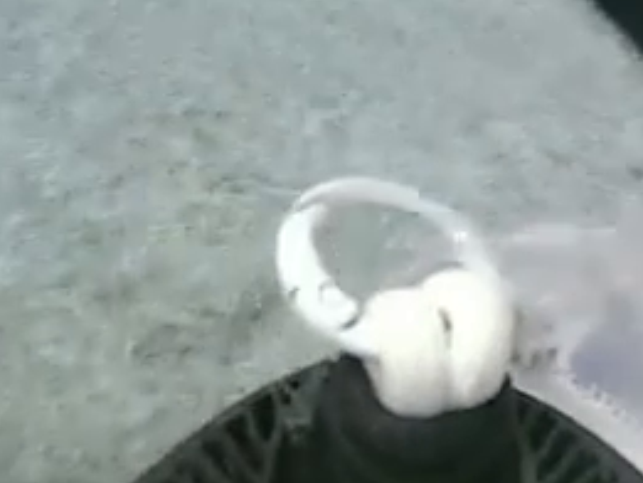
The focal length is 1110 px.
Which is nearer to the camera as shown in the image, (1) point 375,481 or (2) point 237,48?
(1) point 375,481

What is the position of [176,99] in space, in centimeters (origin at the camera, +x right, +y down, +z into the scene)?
(-4.5, -4.5, 35.7)

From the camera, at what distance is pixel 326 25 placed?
0.392m

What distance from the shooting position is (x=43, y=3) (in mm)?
375

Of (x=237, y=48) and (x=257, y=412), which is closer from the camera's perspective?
(x=257, y=412)

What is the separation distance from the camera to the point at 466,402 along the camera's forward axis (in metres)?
0.118

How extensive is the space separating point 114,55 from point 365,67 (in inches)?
3.22

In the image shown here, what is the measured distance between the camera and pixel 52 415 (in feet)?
0.942

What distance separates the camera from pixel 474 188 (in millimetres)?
353

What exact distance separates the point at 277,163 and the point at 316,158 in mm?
13

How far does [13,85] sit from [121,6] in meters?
0.049

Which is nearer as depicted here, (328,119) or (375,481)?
(375,481)

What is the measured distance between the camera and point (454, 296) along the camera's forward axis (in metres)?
0.122

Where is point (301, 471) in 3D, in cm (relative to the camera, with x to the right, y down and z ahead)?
(-0.2, 2.4, 12.0)

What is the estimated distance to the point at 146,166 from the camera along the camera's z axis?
33.8 centimetres

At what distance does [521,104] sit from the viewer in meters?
0.385

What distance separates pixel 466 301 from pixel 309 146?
23.4 centimetres

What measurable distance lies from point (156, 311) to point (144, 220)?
0.103 ft

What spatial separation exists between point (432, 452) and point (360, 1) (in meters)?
0.309

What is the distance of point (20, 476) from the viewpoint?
277mm

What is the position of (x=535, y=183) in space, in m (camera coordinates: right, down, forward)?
(0.070, -0.019, 0.358)
